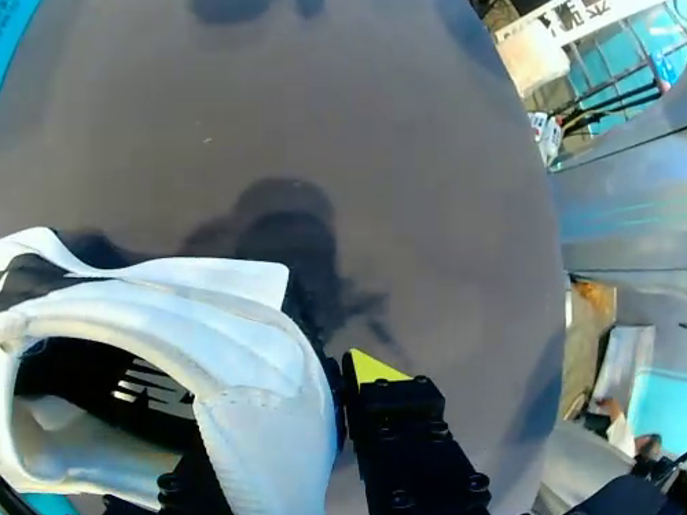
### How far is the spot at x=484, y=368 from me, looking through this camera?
226 millimeters.

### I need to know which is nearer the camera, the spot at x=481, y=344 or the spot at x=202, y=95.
The spot at x=202, y=95.

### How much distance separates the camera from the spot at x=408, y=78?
214 millimeters.

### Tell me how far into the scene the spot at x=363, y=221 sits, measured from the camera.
204 millimeters.

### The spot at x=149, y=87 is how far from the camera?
169 millimeters.

